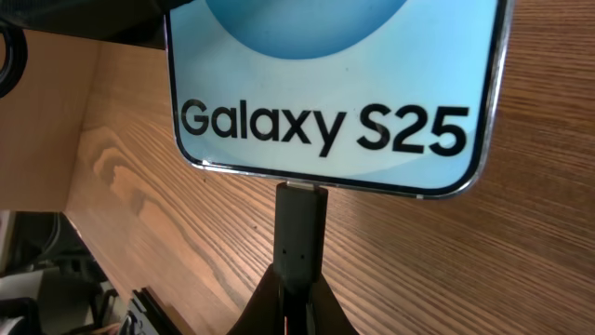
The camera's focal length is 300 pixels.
In the tool frame, the up-or-down offset from the tool line to the charger at [299, 243] is 0.9 inches up.
The separation between the fingertips and the phone at [335, 84] measures 2.5 inches.
